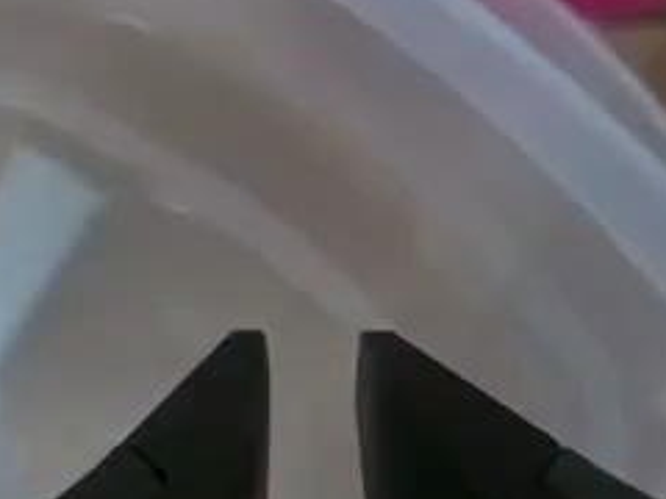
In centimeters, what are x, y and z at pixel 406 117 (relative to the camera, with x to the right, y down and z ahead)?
(1.0, -1.9, 13.3)

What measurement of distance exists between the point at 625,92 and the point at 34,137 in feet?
0.289

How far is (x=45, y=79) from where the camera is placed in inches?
4.99

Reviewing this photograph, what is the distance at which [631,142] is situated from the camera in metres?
0.137

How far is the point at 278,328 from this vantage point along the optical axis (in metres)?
0.138

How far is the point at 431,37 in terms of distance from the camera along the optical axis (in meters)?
0.130

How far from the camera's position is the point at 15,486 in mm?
136

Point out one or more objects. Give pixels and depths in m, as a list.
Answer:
- wall [464, 270]: 0.142 m

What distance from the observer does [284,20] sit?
5.01 inches

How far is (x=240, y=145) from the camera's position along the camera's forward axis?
13.3 cm

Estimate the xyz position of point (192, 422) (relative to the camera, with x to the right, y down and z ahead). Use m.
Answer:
(-0.012, 0.015, 0.078)

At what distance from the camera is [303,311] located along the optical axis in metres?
0.138

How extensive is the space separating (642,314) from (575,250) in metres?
0.016

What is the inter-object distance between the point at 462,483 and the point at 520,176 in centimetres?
7.3

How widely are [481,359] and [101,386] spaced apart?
6.0 cm
